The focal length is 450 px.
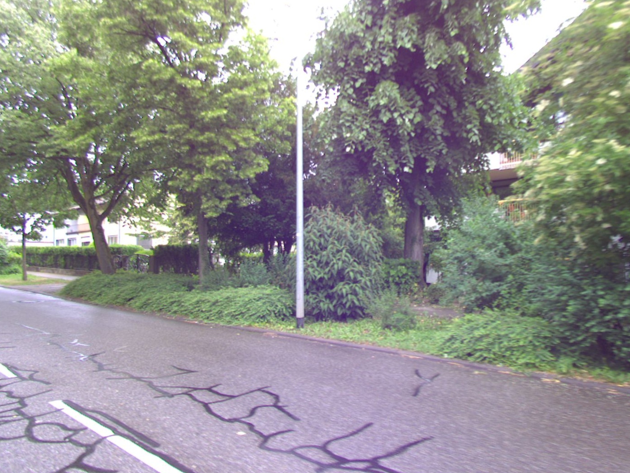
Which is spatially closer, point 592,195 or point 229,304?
point 592,195

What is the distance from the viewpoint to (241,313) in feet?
35.2

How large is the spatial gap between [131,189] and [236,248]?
17.4ft

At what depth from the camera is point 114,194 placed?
23085 mm

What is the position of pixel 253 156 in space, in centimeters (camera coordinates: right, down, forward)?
(-166, -212, 1246)

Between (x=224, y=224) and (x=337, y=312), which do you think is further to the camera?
(x=224, y=224)

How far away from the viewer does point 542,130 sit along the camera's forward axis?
20.8ft

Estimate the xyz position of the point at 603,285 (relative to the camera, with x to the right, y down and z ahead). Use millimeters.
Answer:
(3764, 626, 5739)

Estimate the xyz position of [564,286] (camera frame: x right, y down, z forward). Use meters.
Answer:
(3.30, 0.65, 5.86)

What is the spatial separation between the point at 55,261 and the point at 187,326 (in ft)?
85.6

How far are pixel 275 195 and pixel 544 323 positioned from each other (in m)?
12.3

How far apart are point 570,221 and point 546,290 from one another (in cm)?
103

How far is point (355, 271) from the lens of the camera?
410 inches

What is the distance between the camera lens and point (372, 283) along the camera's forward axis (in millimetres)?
10681

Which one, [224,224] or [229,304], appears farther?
[224,224]

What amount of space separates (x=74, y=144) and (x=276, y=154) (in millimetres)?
6431

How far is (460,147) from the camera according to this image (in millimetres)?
13355

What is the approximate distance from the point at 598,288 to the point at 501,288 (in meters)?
1.94

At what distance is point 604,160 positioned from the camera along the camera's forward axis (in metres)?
5.01

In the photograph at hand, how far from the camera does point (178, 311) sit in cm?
1223

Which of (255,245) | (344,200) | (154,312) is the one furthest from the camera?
(255,245)

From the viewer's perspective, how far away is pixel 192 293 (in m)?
14.9

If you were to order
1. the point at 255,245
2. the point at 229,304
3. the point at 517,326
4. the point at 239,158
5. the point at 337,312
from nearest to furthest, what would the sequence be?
the point at 517,326 → the point at 337,312 → the point at 229,304 → the point at 239,158 → the point at 255,245
